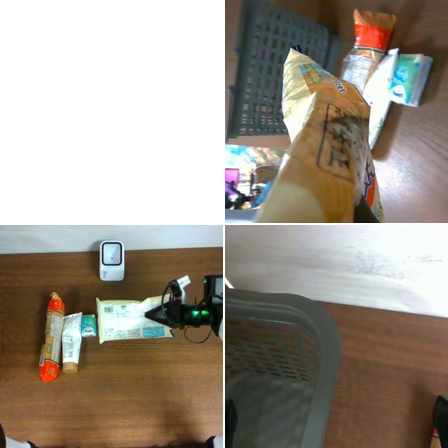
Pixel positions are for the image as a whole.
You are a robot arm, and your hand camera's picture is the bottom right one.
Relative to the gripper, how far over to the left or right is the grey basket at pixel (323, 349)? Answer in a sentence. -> The horizontal offset in the image from the tool tip to the grey basket at pixel (323, 349) is 1.2 centimetres to the left.
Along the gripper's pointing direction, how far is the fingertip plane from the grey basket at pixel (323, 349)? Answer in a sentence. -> The gripper's remaining advance to be level with the grey basket at pixel (323, 349) is 9.6 centimetres.
